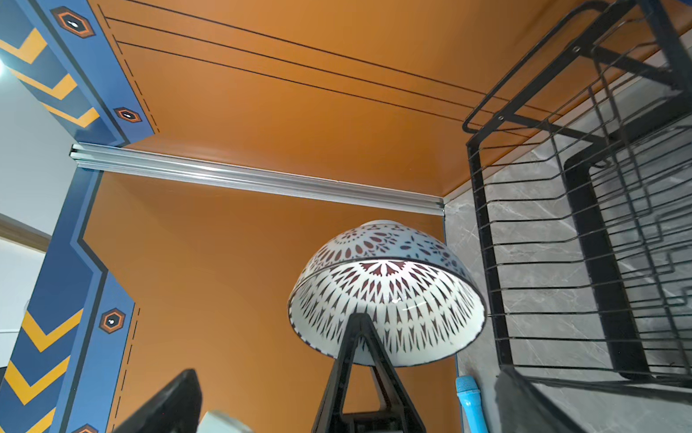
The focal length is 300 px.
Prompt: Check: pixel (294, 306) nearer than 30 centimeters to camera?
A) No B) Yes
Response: B)

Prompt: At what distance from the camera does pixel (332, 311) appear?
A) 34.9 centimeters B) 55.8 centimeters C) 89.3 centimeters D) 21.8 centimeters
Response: D)

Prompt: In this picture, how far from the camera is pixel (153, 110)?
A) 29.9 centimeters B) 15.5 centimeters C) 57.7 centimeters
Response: C)

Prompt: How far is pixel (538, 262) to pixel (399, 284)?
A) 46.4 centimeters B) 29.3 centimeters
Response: A)

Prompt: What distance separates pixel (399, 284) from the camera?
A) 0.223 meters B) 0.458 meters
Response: A)

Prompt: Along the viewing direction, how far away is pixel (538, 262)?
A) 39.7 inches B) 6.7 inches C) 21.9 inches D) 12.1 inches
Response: C)

